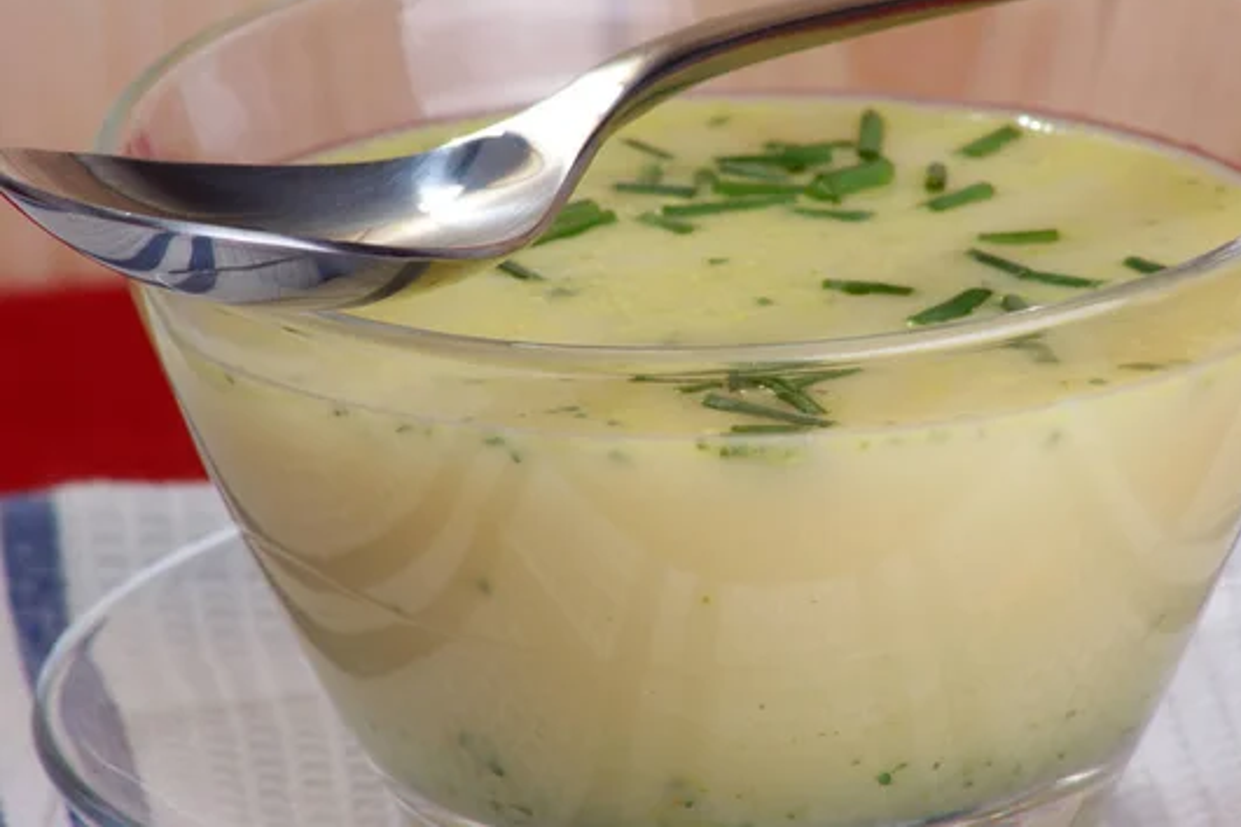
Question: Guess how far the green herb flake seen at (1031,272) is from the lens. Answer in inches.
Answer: About 12.7 in.

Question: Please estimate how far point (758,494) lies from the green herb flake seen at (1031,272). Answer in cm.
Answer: About 5.1 cm.

